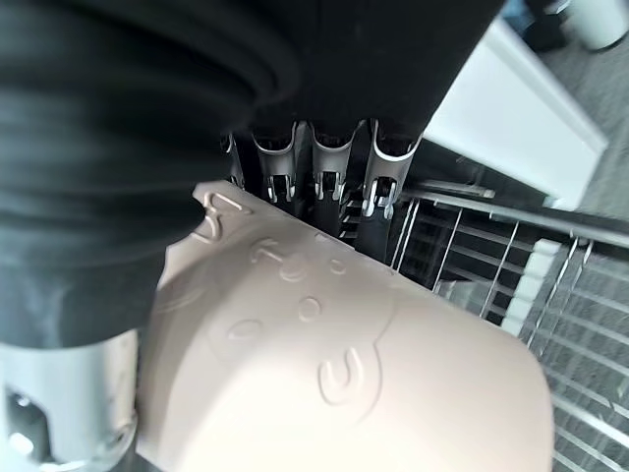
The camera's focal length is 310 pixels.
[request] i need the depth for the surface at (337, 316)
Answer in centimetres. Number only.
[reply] 8.1
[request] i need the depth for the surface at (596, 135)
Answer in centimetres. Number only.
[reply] 47.1
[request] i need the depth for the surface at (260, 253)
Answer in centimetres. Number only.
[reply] 9.1
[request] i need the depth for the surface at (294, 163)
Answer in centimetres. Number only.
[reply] 13.3
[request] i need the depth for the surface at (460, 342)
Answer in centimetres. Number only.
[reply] 8.3
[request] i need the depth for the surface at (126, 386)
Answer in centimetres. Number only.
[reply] 6.7
